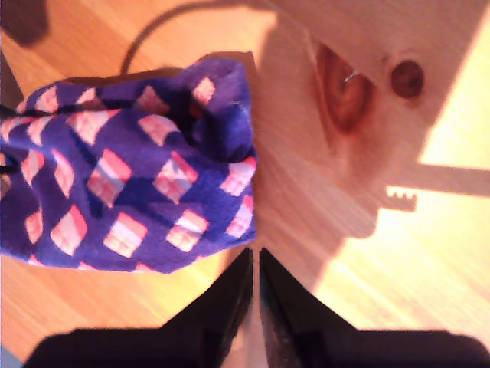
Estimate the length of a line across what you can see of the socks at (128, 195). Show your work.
True size ≈ 9.0 cm
Edge pixels: (128, 82), (128, 271)
Apparent size = 271 - 82 = 189 px
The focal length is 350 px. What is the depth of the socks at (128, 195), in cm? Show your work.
Depth = focal length * true size / apparent size = 350 * 9.0 / 189 = 16.7 cm
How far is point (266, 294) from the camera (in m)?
0.10
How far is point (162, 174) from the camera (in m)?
0.15
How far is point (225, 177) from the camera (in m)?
0.15
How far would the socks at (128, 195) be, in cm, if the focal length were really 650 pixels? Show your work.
Depth = focal length * true size / apparent size = 650 * 9.0 / 189 = 31.0 cm
